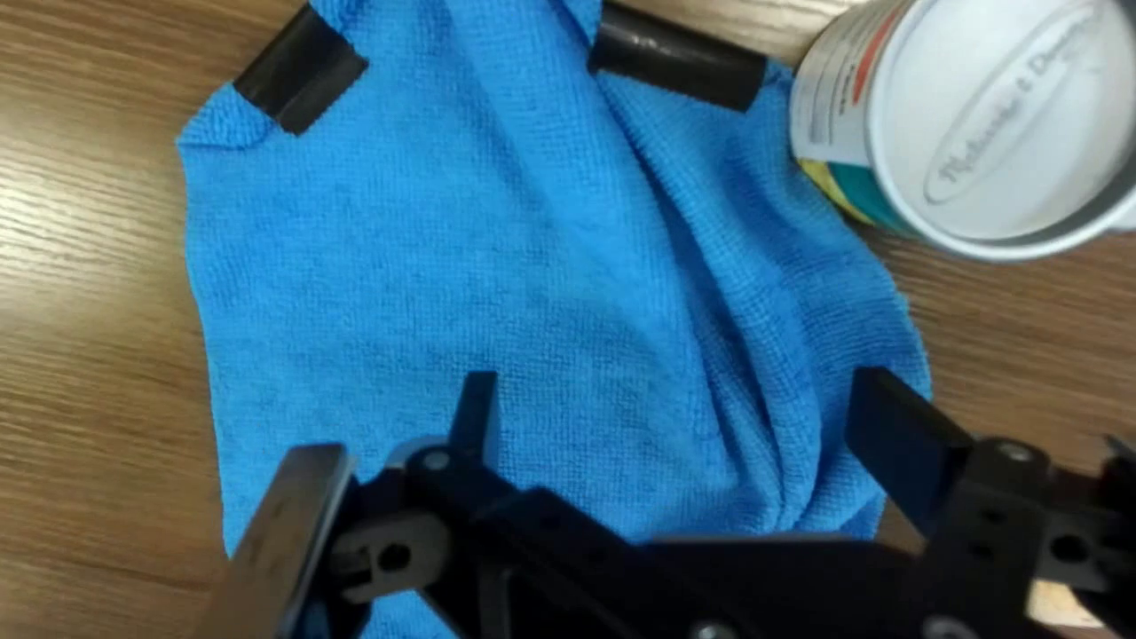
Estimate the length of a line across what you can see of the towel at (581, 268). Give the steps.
True span ≈ 22.1 cm
Endpoints: (190, 277), (878, 262)
Apparent span = √((878 − 190)² + (277 − 262)²) = 688 px
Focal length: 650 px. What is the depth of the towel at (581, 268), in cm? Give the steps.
Distance = focal length × true span / apparent span = 650 × 22.1 / 688 = 20.9 cm
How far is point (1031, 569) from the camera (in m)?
0.081
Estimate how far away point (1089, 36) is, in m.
0.135
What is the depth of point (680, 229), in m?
0.205
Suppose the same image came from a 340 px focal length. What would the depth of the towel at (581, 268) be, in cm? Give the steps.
Distance = focal length × true span / apparent span = 340 × 22.1 / 688 = 10.9 cm
